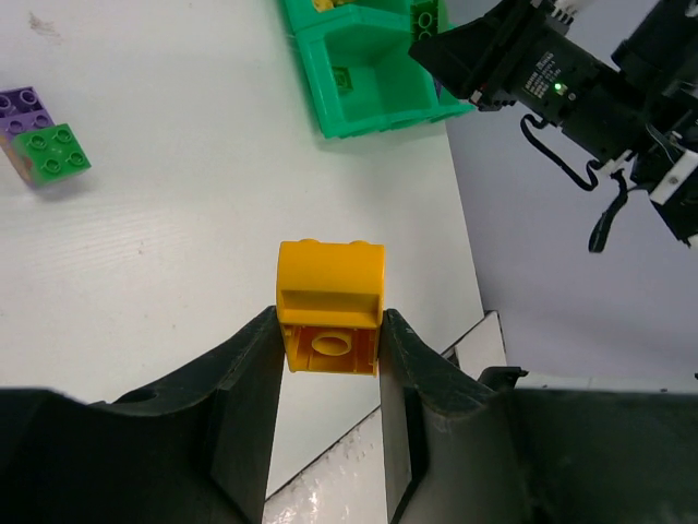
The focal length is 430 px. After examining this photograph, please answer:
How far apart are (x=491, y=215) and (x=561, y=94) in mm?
500

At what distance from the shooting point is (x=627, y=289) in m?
0.700

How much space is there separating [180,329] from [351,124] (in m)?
0.285

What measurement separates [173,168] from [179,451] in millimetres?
360

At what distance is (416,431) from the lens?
0.065m

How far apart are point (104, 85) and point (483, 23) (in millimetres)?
310

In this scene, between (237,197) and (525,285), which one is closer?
(237,197)

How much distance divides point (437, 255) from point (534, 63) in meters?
0.395

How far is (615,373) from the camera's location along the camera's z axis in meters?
0.743

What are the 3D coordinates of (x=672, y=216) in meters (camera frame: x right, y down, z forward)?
(0.242, -0.038, 0.310)

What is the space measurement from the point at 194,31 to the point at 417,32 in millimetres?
209

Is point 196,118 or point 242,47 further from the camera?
point 242,47

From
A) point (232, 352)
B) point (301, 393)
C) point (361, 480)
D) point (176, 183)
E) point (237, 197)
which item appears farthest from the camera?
point (361, 480)

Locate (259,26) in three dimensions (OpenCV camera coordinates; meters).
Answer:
(-0.093, -0.263, 0.460)

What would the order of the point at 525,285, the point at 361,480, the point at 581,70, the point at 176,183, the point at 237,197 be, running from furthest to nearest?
1. the point at 525,285
2. the point at 361,480
3. the point at 237,197
4. the point at 176,183
5. the point at 581,70

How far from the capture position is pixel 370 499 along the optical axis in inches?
20.51

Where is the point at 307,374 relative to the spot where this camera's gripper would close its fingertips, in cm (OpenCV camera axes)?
(-3.6, 9.9, 31.5)

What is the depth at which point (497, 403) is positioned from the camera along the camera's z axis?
3.9 centimetres

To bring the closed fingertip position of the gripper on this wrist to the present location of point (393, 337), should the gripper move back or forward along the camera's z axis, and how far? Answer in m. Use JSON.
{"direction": "back", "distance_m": 0.037}

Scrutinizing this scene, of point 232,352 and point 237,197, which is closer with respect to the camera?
point 232,352

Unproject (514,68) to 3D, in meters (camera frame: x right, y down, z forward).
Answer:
(0.134, -0.158, 0.334)

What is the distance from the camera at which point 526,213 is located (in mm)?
769

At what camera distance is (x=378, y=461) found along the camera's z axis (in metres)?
0.538

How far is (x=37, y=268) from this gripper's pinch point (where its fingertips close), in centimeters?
25.1

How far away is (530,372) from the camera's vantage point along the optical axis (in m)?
0.557

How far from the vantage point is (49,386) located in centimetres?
28.9

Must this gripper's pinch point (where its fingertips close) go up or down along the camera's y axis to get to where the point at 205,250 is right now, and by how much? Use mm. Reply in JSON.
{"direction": "up", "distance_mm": 33}
